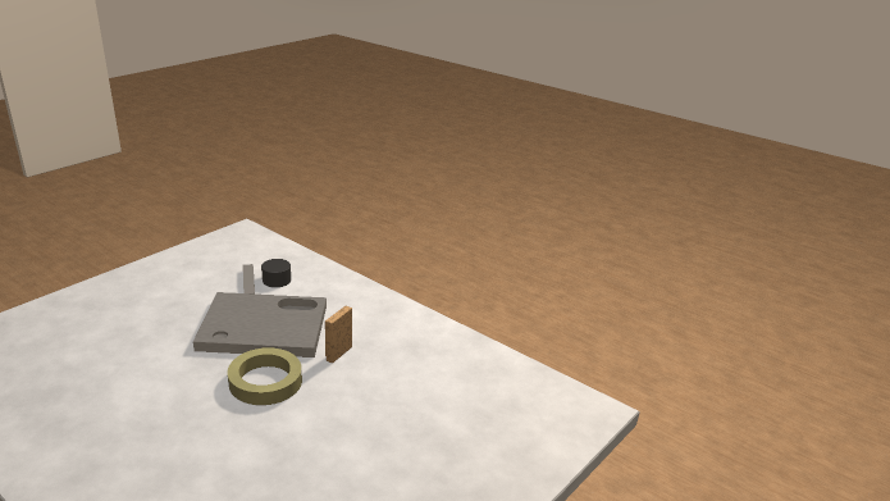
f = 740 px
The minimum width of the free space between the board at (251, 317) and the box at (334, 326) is 0.020 metres.
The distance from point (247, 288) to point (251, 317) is 0.102 metres.
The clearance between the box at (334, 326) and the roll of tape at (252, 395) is 0.048 metres.
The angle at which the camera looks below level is 28 deg.
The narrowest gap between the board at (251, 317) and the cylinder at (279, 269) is 0.055 metres.
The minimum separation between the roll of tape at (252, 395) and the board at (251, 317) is 0.013 metres.
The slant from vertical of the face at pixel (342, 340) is 0 deg.
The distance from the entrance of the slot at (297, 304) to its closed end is 0.016 metres.
